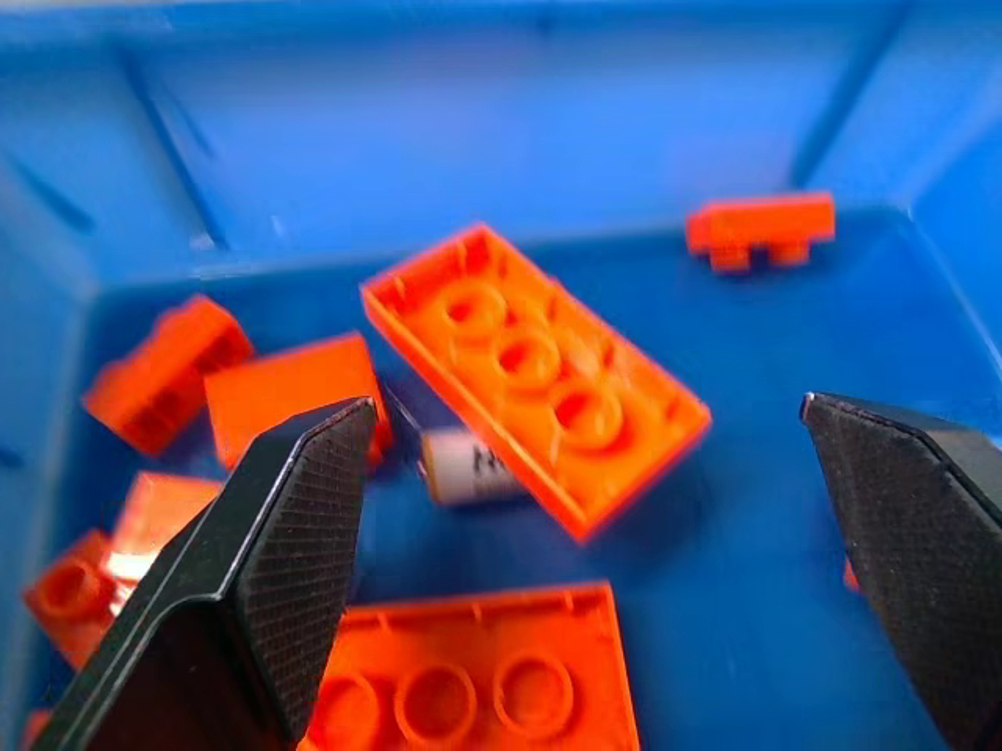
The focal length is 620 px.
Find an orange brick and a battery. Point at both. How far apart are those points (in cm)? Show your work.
Orange brick: pixel (586, 421), depth ≈ 11.5 cm
Battery: pixel (464, 473), depth ≈ 11.9 cm
Gap in the image plane ≈ 2.5 cm
Depth gap = 11.9 − 11.5 = 0.4 cm
Distance = √(gap in the image plane² + depth gap²) = √(2.5² + 0.4²) = 2.5 cm
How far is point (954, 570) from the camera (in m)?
0.07
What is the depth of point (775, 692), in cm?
10.9
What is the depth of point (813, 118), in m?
0.14
